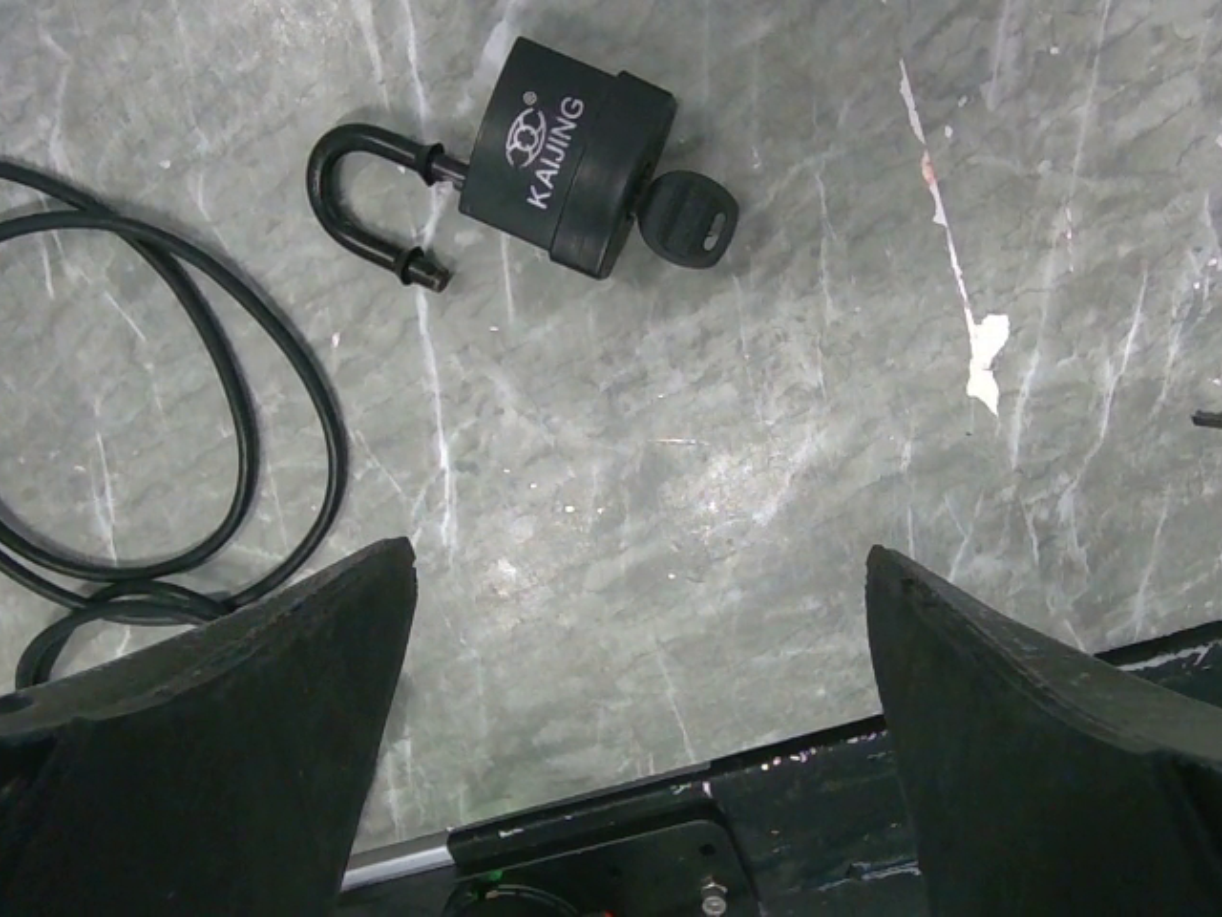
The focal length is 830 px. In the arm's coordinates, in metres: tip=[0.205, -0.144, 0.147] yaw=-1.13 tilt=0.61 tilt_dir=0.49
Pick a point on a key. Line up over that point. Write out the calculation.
Key: pixel (688, 209)
Spot straight below the gripper: (669, 405)
Offset right in the picture ≈ 0.006 m
Offset up in the picture ≈ 0.064 m
Picture right, in the arm's axes = (cos(yaw), sin(yaw)) = (cos(-1.13), sin(-1.13)) = (0.427, -0.904)
Picture up, in the arm's axes = (-sin(yaw), cos(yaw)) = (0.904, 0.427)
Move = offset right × picture right + offset up × picture up = 0.006 × (0.427, -0.904) + 0.064 × (0.904, 0.427) = (0.060, 0.022) m
Goal = tip + move = (0.205, -0.144) + (0.060, 0.022) = (0.265, -0.122) m
Distance to move = √(0.060² + 0.022²) = 0.064 m
Lined up to begin with (within 0.02 m)? 0.064 ≥ 0.02, so no
